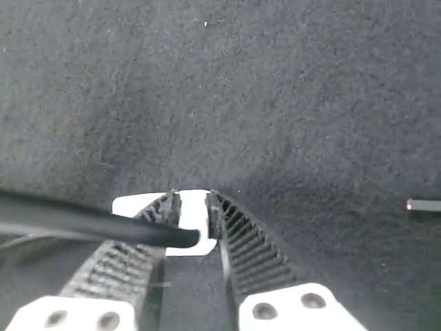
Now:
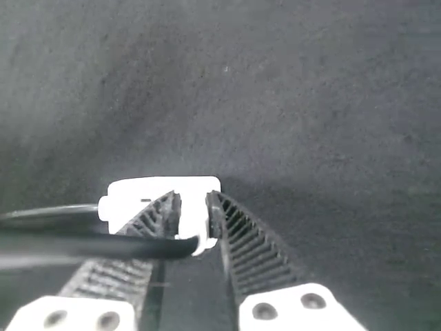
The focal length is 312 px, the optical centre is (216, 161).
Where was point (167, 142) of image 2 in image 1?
[147, 181]
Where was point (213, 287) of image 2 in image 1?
[196, 316]
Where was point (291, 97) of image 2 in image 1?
[253, 133]
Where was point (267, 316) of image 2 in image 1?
on the gripper
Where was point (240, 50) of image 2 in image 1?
[206, 94]
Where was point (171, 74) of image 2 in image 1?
[147, 119]
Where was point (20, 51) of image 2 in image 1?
[13, 108]
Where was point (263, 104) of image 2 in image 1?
[230, 141]
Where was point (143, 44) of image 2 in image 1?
[121, 95]
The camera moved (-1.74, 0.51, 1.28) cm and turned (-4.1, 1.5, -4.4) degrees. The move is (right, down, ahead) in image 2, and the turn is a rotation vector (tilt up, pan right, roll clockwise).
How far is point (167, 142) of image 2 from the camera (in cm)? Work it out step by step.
Same point in image 1: (147, 181)
Lens distortion: small
With the camera's turn undone = (147, 181) rotated by (4.1, -1.5, 4.4) degrees = (138, 153)
Shift in x = 138 − 167 = -29 px
Pixels from centre = 138 − 216 = -78 px
Depth = (focal length × move right − pixels from centre × move ahead) / shift = (312 × (-1.74) − (-78) × 1.28) / (-29) = (-542.88 − (-99.84)) / (-29) = -443.04 / (-29) = 15.3 cm
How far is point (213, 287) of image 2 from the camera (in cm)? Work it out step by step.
Same point in image 1: (196, 316)
Lens distortion: small
With the camera's turn undone = (196, 316) rotated by (4.1, -1.5, 4.4) degrees = (178, 287)
Shift in x = 178 − 213 = -35 px
Pixels from centre = 178 − 216 = -38 px
Depth = (focal length × move right − pixels from centre × move ahead) / shift = (312 × (-1.74) − (-38) × 1.28) / (-35) = (-542.88 − (-48.64)) / (-35) = -494.24 / (-35) = 14.1 cm
